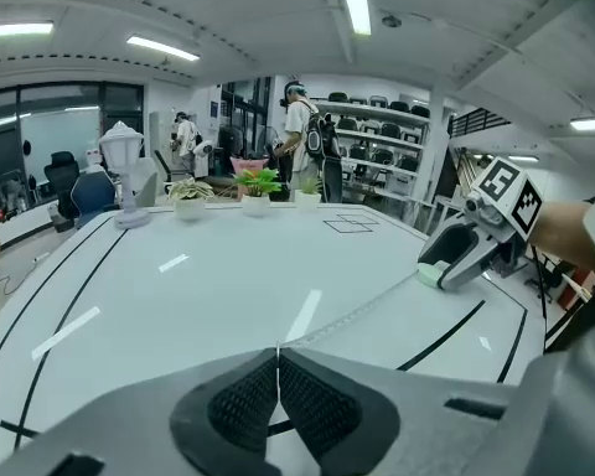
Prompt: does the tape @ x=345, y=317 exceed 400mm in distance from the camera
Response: no

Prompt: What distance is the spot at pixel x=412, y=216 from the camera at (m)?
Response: The camera is 3.017m from the spot at pixel x=412, y=216.

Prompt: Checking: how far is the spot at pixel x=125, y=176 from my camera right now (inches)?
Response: Depth: 10.0in.

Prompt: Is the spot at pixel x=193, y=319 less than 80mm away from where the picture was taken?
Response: no

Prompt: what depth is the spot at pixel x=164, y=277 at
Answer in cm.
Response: The camera is 18.0cm from the spot at pixel x=164, y=277.

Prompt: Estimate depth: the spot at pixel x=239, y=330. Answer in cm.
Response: About 14.0cm from the camera.

